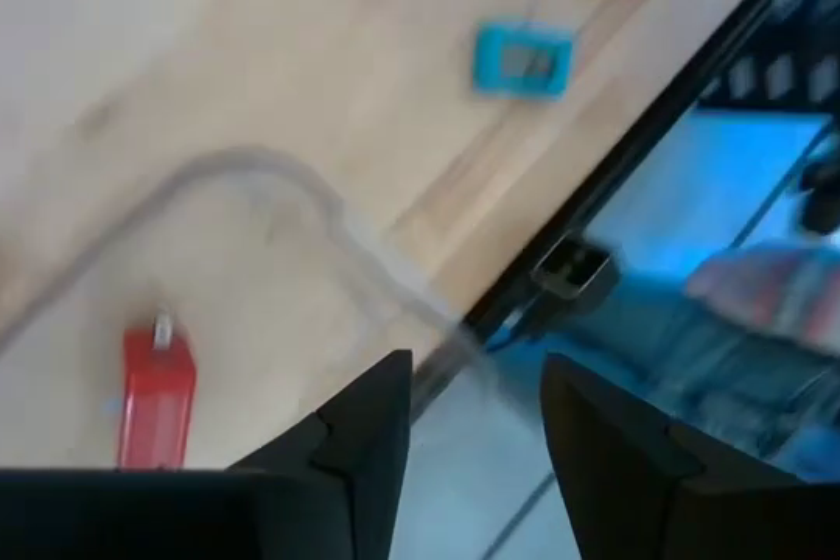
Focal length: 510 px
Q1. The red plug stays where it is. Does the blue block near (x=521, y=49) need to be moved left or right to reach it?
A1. left

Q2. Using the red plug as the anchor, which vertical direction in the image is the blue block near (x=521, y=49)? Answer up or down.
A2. up

